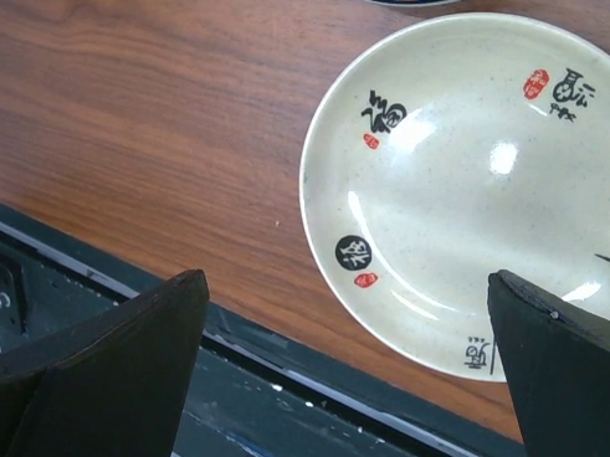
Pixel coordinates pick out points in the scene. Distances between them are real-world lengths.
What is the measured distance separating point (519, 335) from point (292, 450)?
0.238m

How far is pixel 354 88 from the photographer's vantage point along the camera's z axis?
201 mm

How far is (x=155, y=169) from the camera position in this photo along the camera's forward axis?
0.301m

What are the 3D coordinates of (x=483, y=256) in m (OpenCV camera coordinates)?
(0.078, 0.012, 0.206)

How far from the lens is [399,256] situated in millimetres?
228

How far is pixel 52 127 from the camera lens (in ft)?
1.121

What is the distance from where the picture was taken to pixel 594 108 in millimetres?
162

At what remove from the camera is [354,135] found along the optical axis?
0.706ft

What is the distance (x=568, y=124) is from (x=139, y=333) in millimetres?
158

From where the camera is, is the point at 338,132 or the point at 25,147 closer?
the point at 338,132

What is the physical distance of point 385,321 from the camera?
0.232m

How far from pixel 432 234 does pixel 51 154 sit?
0.276 m

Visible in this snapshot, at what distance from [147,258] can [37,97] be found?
130mm

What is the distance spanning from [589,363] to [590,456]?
0.016 m

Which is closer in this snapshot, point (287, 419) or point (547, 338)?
point (547, 338)

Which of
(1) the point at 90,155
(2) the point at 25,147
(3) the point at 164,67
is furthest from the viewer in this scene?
(2) the point at 25,147

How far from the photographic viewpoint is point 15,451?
7.0 cm

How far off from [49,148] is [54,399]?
317 millimetres

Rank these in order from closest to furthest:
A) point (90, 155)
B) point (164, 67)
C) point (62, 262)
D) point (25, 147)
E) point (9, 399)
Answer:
1. point (9, 399)
2. point (164, 67)
3. point (90, 155)
4. point (25, 147)
5. point (62, 262)

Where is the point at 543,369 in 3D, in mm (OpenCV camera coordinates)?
(52, 31, 103)

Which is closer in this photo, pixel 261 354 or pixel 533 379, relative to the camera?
pixel 533 379

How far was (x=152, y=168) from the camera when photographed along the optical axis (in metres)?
0.303

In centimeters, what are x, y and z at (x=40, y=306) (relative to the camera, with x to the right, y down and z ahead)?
(-21.9, 6.4, 42.4)
